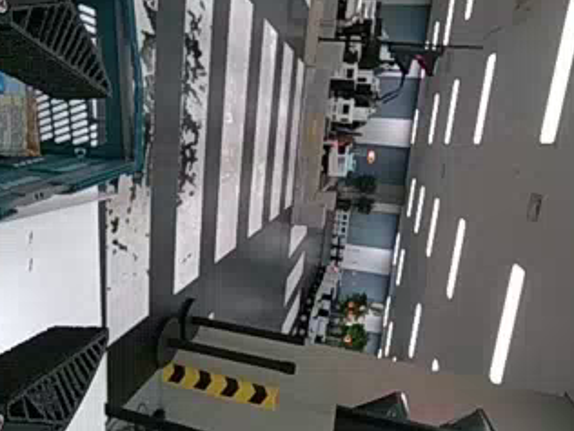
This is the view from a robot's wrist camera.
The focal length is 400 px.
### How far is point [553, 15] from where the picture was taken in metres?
3.93

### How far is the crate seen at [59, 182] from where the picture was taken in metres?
0.35

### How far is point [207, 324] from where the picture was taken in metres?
2.92

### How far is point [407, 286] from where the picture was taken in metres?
10.43

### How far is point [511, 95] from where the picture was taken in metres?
4.77

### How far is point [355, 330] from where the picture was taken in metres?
10.39

